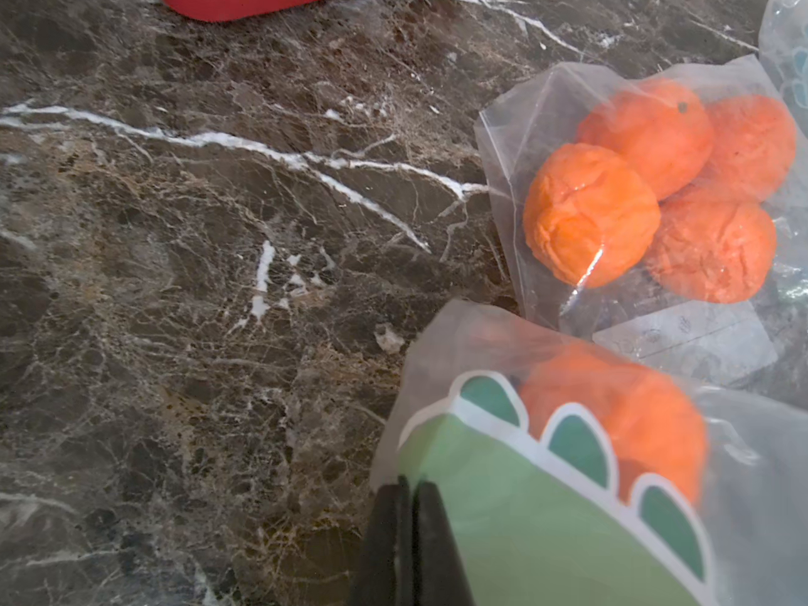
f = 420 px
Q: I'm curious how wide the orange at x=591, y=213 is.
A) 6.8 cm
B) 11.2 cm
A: A
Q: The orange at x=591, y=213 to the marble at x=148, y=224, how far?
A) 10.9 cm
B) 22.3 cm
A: B
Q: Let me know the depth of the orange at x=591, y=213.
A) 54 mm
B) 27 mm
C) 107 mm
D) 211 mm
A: D
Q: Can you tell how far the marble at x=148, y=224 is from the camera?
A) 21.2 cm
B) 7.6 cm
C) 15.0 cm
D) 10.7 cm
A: A
